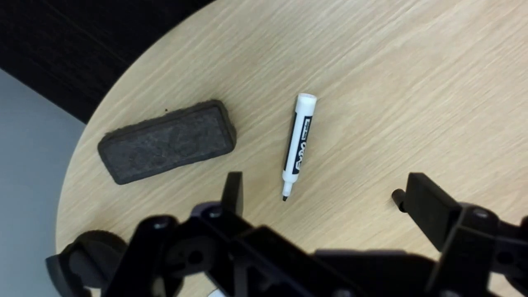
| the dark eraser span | 12.7 cm |
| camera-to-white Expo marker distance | 29.9 cm |
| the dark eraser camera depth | 28.2 cm |
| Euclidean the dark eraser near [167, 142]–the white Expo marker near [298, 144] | 12.5 cm |
